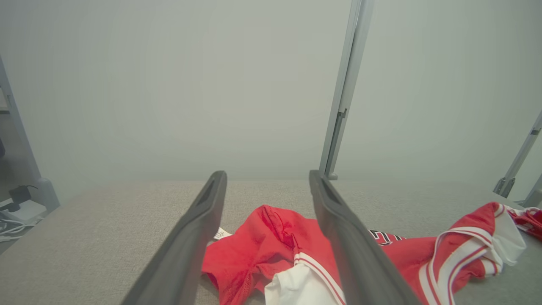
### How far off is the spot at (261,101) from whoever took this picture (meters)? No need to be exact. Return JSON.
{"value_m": 0.68}

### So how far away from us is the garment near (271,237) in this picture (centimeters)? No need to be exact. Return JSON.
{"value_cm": 26}

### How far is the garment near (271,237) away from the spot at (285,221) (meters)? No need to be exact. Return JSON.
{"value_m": 0.05}

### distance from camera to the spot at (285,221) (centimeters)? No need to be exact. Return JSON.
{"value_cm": 31}

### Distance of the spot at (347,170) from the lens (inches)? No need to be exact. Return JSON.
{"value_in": 34}

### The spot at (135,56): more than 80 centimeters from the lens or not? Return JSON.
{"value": false}

